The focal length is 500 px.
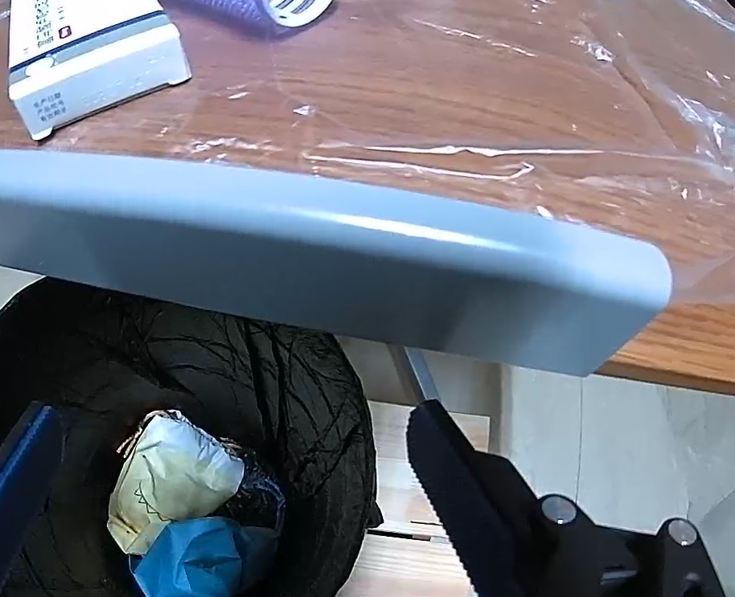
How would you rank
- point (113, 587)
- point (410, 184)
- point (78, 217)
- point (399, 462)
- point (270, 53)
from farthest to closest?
point (399, 462) > point (113, 587) > point (270, 53) > point (410, 184) > point (78, 217)

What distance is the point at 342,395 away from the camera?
9.50 inches

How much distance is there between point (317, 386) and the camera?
0.264m

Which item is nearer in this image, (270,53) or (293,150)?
(293,150)

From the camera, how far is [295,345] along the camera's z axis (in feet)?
0.858

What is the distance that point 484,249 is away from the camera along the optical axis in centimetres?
8.2

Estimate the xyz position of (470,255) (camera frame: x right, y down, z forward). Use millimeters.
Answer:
(18, -7, 83)

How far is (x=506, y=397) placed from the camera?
961 millimetres

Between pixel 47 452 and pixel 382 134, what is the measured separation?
11.0 cm

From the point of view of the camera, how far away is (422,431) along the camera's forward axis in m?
0.110

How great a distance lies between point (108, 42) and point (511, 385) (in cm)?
97.0

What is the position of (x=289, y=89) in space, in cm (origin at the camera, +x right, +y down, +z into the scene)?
(-1.9, -5.8, 12.8)

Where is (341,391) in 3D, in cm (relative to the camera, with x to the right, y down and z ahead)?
(-1.2, 4.6, 24.2)

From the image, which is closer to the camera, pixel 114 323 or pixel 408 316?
pixel 408 316

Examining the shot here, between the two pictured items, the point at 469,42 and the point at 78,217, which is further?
the point at 469,42

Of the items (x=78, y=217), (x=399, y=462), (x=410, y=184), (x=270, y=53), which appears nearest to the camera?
(x=78, y=217)

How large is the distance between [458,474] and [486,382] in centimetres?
91.3

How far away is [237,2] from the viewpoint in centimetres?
13.0

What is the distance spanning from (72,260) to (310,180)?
6.0 cm

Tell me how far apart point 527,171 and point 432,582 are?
1.317 feet

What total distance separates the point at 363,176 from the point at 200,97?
54mm

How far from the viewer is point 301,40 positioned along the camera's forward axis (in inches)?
5.60

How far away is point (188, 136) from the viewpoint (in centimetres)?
11.7
